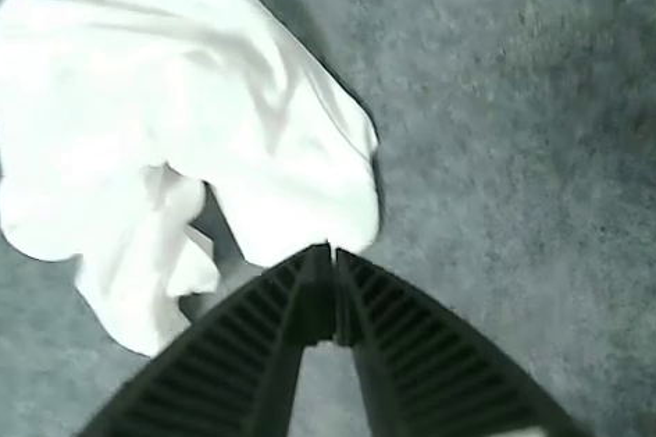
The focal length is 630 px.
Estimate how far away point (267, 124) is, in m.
0.27
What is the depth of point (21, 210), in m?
0.26
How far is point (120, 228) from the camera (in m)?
0.26
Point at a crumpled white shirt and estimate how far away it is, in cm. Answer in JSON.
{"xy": [166, 127], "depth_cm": 25.3}
